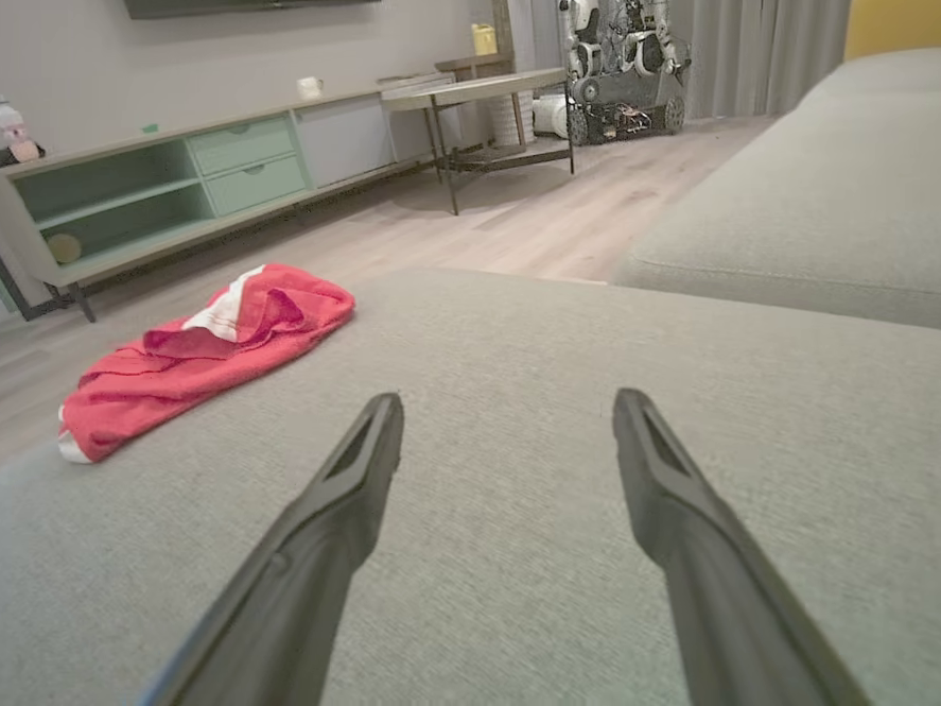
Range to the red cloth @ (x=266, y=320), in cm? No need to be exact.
42

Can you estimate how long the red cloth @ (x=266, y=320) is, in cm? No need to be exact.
22

